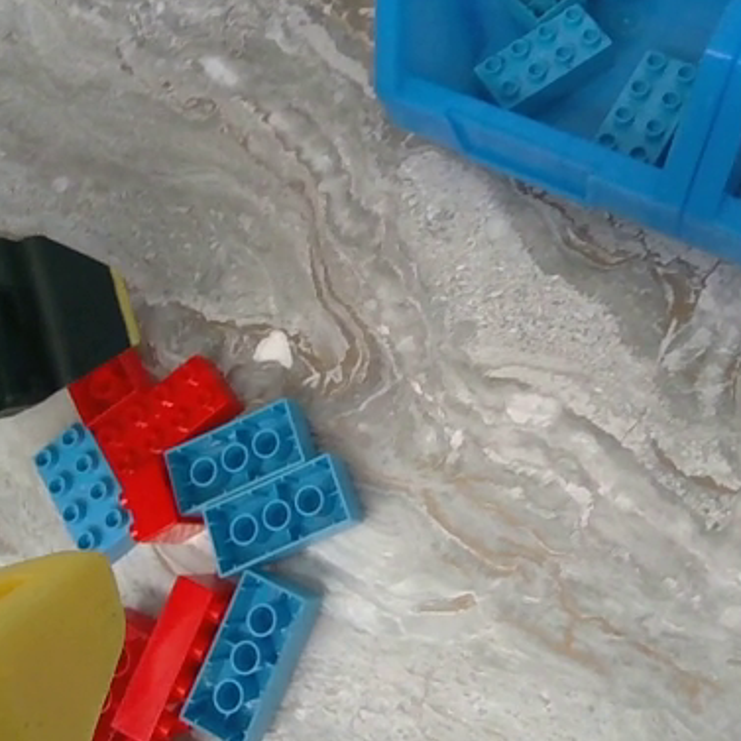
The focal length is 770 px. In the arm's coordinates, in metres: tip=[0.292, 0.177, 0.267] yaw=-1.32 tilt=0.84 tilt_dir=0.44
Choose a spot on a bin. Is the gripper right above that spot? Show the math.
Bin: pixel (535, 156)
Where the gripper would land: (589, 591)
Error right in the picture: about -0.006 m
Error up in the picture: about 0.180 m
Picture right, in the arm's axes = (cos(yaw), sin(yaw)) = (cos(-1.32), sin(-1.32)) = (0.248, -0.969)
Picture up, in the arm's axes = (-sin(yaw), cos(yaw)) = (0.969, 0.248)
Move = error right * picture right + error up * picture up = -0.006 * (0.248, -0.969) + 0.180 * (0.969, 0.248) = (0.173, 0.050) m
Goal = tip + move = (0.292, 0.177) + (0.173, 0.050) = (0.465, 0.227) m
Distance to move = sqrt(0.173^2 + 0.050^2) = 0.180 m
Lined up (within 0.02 m)? 0.180 >= 0.02, so no
